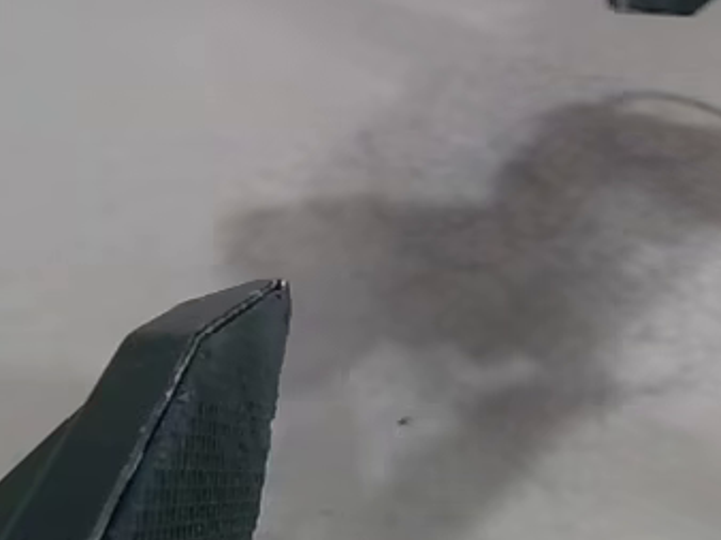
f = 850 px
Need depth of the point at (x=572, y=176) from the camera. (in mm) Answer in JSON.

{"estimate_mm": 300}

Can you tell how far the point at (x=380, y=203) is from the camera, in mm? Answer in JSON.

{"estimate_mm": 292}

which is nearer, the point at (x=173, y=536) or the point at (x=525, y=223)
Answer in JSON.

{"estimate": "point at (x=173, y=536)"}

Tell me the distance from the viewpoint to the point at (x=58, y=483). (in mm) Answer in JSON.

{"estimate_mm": 68}

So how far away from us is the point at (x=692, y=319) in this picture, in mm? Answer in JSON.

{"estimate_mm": 254}

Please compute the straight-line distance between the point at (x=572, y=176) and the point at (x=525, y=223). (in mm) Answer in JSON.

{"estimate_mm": 32}

